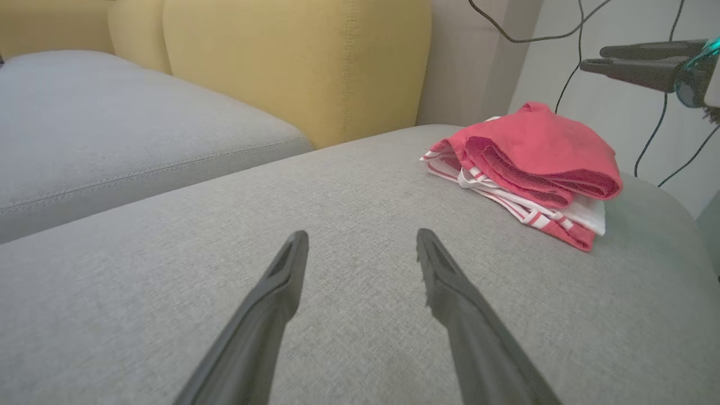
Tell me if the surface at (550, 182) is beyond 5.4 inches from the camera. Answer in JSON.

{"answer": true}

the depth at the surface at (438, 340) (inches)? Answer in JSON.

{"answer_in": 6}

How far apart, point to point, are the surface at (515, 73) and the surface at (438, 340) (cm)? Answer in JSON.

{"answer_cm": 83}

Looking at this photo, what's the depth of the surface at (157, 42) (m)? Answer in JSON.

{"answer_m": 1.08}

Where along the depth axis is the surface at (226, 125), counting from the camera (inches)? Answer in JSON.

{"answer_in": 21}

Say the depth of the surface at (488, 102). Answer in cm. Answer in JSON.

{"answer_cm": 71}

